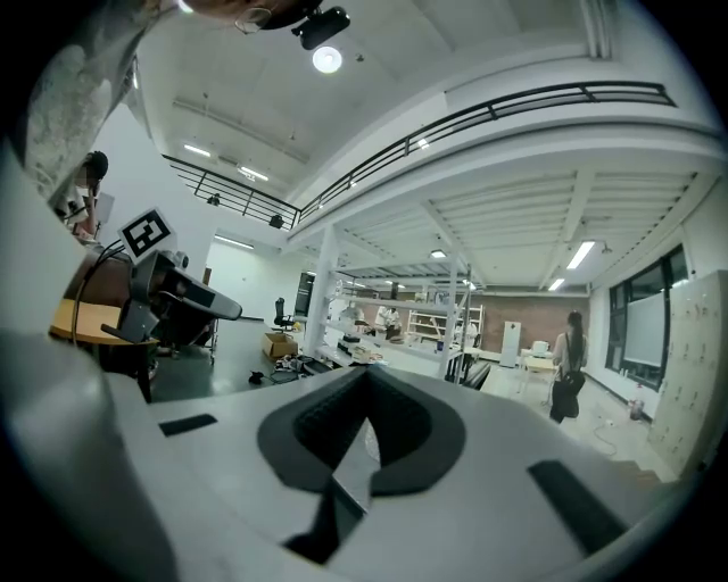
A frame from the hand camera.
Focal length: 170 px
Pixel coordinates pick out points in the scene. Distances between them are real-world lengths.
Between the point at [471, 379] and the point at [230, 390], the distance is 2.04 m.
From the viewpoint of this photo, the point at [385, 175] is 1.91 m away.
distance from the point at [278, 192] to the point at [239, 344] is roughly 7.52 m
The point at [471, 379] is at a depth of 0.48 m.
